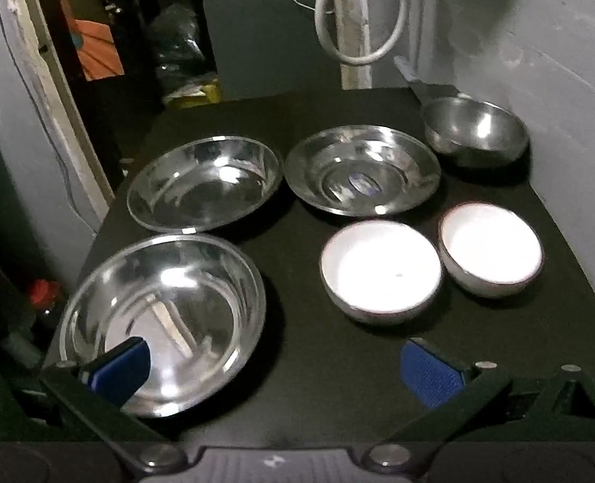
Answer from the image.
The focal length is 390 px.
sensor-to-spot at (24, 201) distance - 0.960 m
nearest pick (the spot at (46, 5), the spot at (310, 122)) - the spot at (310, 122)
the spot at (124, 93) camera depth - 1.537 m
